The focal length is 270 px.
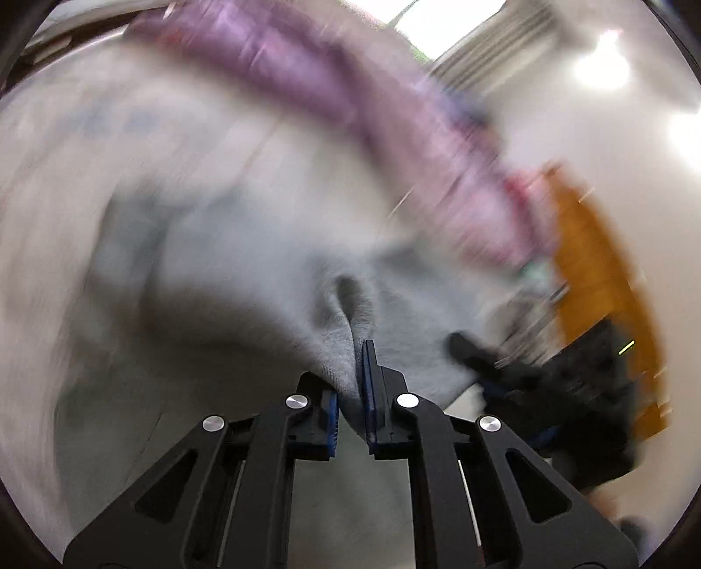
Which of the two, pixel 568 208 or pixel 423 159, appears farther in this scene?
pixel 568 208

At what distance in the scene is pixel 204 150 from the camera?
0.304m

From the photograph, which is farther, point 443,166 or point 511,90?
point 511,90

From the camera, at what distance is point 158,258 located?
0.632 feet

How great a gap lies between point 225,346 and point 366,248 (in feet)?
0.887

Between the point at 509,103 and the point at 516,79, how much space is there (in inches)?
18.93

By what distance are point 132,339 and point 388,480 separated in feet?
0.992

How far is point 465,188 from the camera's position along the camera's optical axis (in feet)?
2.140

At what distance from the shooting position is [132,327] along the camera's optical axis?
0.172m

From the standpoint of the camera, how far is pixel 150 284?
7.16 inches

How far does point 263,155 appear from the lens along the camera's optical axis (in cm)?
37.2

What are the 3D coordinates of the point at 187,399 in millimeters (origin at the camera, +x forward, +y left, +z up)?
(178, 134, -98)

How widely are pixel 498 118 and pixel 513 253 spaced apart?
234.2 centimetres

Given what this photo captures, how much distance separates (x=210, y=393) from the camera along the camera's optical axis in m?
0.189

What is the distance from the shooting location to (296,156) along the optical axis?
0.419m

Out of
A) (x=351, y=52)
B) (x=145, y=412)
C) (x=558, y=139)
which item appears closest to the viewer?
(x=145, y=412)

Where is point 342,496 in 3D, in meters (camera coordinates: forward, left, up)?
(0.208, 0.007, -0.219)

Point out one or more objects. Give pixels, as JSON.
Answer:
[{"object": "grey sweatshirt", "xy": [246, 272]}]
